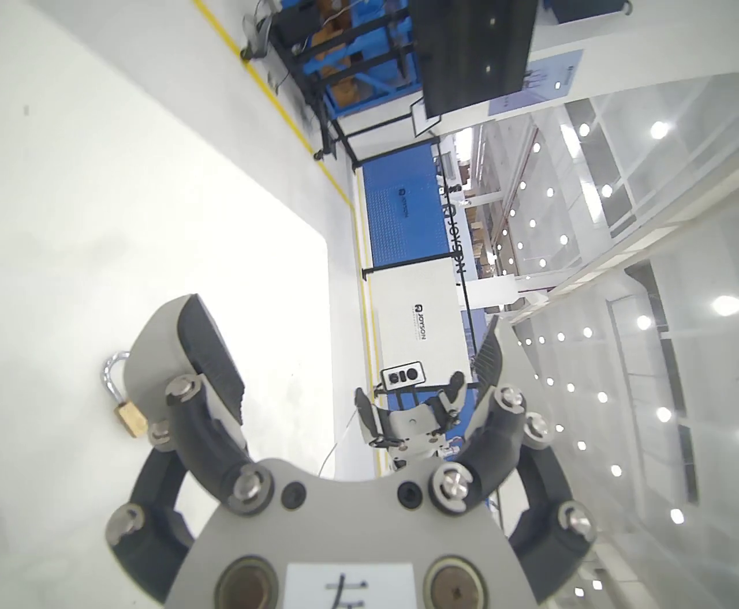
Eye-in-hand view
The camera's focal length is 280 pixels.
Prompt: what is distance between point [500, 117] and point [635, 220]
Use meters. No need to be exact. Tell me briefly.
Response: Somewhere around 4.7 meters.

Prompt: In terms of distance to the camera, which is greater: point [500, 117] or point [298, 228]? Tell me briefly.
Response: point [500, 117]

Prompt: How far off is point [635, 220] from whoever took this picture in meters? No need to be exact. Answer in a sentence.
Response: I'd say 5.3 meters.

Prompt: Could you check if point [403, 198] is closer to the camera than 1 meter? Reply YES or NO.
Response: NO

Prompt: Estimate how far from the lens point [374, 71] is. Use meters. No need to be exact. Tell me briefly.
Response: Maybe 2.4 meters.

